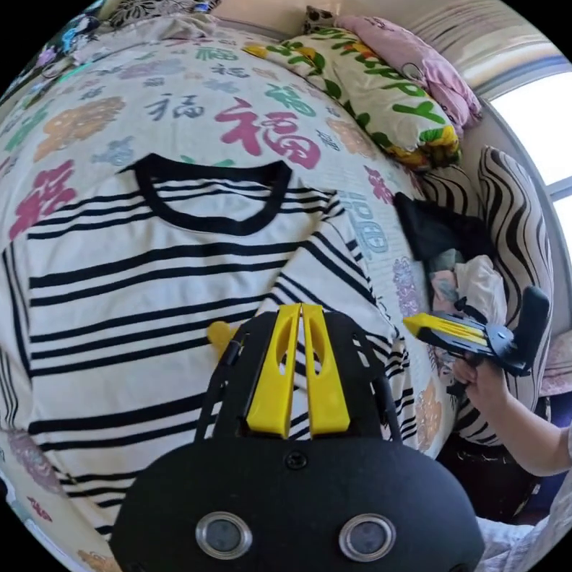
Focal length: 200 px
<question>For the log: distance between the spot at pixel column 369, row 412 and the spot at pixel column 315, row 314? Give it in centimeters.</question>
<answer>approximately 6.1 centimeters</answer>
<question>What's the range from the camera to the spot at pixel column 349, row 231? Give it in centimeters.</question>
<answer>approximately 33.0 centimeters</answer>
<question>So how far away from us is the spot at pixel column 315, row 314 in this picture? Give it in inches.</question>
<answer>approximately 4.4 inches</answer>
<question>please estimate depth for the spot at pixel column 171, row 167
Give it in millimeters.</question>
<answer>approximately 226 millimeters</answer>
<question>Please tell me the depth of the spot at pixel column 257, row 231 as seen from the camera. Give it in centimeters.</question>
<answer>approximately 26.1 centimeters</answer>
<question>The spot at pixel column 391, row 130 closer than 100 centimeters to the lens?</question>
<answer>yes</answer>
